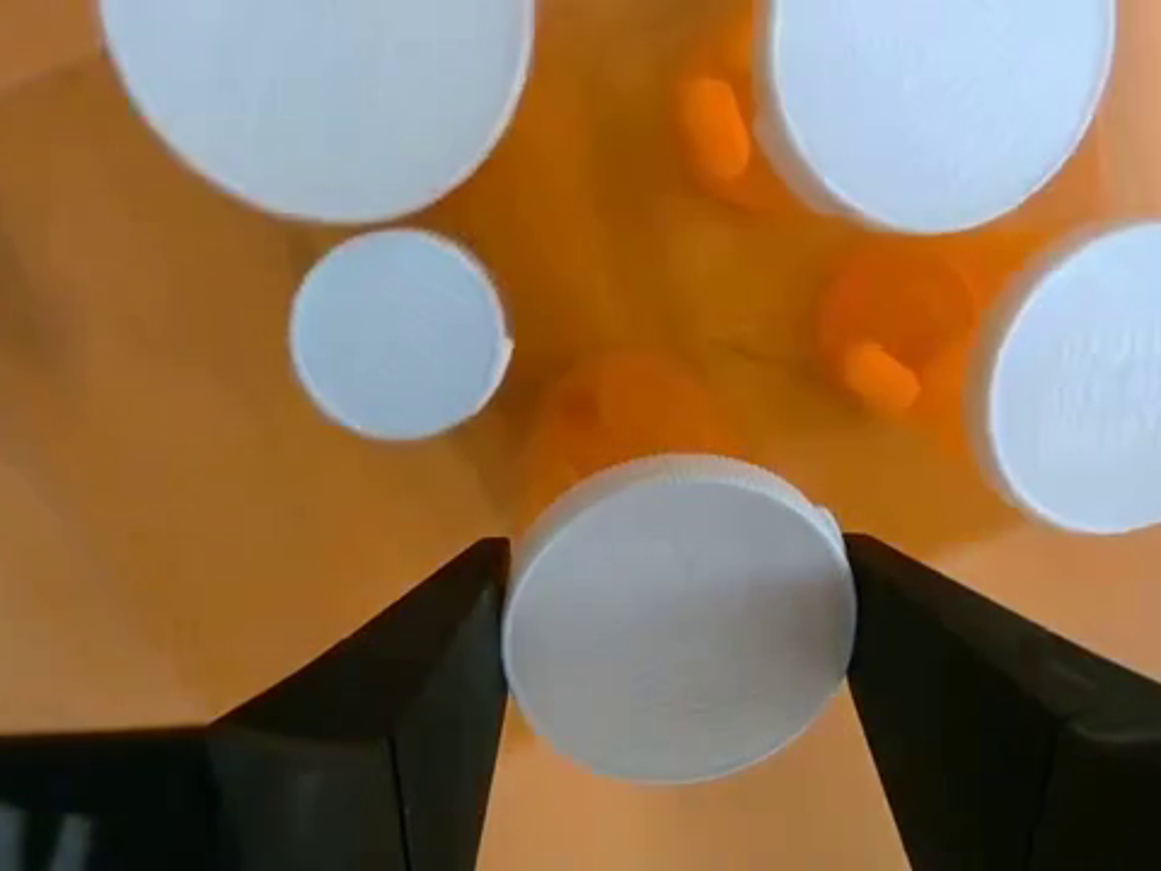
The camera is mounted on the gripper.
the white cap at pixel 680,606 how wide
Round it. 4 centimetres
